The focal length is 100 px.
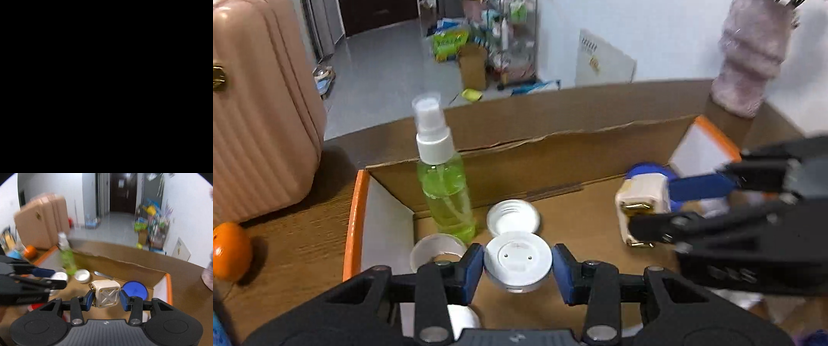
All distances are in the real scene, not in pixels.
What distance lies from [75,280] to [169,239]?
5.347 feet

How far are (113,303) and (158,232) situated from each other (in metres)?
1.82

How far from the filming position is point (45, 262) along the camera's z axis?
24.7 centimetres

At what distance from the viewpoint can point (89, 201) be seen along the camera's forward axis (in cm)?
233.1

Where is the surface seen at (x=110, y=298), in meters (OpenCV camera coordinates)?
(0.005, 0.042, 0.137)

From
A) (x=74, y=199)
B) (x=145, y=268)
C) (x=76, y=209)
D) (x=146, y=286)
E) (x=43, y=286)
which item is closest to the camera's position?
(x=43, y=286)

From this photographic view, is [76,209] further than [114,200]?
No

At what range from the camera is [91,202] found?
96.97 inches

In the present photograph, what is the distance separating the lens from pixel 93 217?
2.89 meters

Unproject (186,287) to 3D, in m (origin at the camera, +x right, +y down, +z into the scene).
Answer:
(0.267, 0.063, 0.248)

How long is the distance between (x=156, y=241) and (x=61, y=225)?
69.70 inches

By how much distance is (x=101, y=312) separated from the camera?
0.21 meters

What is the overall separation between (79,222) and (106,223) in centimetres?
88.4

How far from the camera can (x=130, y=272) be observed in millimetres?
242

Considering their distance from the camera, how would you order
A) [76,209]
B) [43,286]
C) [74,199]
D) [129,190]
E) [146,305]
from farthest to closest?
[129,190] > [76,209] > [74,199] > [43,286] > [146,305]

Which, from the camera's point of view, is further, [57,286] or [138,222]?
[138,222]

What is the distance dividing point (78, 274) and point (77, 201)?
8.571 feet

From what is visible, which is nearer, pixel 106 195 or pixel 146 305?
pixel 146 305

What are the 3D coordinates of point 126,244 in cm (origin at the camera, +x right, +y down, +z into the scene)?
(39.8, -48.2, 191.9)

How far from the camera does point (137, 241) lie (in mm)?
2016

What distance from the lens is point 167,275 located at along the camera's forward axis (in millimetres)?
195

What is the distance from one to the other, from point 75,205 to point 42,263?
8.684ft

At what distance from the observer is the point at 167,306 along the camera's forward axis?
0.07 metres
